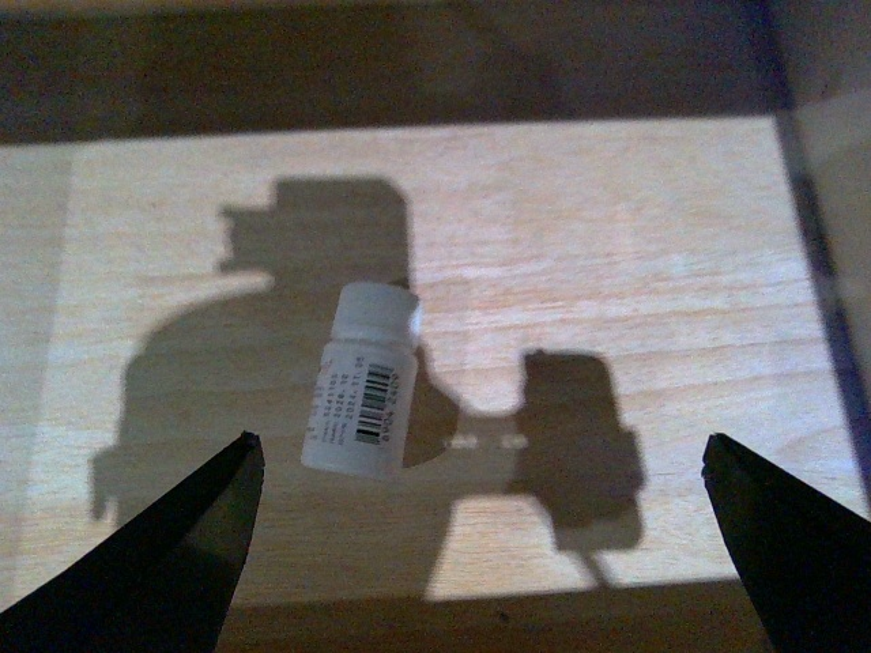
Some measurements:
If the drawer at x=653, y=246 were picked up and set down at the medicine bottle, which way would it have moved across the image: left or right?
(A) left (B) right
A
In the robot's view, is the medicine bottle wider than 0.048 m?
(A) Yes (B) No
B
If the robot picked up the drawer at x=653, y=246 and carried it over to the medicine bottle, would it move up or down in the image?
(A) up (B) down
B
